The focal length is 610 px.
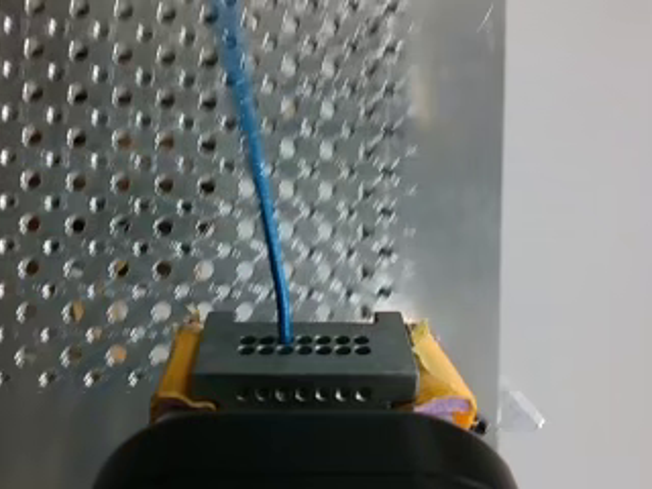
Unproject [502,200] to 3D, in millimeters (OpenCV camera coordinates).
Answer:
(91, -23, 324)

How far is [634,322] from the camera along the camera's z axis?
35.6cm

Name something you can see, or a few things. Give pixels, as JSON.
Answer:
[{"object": "thin blue cable", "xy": [259, 192]}, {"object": "black connector", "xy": [306, 345]}]

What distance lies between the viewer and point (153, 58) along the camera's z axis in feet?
0.956

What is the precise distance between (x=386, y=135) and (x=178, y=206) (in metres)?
0.110

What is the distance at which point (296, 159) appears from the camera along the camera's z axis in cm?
30.3

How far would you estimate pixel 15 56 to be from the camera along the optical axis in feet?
0.916

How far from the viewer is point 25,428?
273 mm

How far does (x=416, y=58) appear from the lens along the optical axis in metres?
0.317

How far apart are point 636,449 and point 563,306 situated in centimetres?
9.5

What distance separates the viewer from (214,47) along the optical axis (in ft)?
0.975

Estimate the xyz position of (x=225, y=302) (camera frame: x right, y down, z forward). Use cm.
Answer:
(-4.9, 2.8, 29.4)

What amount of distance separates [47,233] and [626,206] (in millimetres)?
306

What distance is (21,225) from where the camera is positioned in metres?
0.277

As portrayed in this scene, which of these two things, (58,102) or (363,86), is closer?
(58,102)

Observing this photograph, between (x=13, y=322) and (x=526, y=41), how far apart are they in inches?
11.70

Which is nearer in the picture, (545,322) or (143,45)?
(143,45)

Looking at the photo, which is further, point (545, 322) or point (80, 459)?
point (545, 322)
